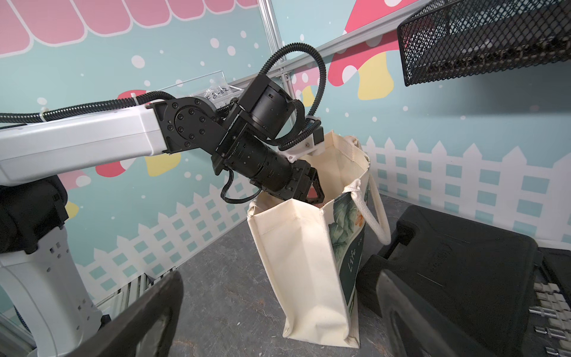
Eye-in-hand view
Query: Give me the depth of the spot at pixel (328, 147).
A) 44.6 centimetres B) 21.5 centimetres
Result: A
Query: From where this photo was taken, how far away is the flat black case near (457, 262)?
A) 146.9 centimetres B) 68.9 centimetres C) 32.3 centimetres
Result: C
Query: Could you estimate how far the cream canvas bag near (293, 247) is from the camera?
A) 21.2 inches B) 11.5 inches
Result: B
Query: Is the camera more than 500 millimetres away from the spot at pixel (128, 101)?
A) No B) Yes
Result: A
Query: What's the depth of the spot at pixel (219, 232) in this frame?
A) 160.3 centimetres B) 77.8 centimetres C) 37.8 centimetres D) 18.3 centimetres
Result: B
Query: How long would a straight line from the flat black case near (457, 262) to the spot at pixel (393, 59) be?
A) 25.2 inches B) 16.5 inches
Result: B
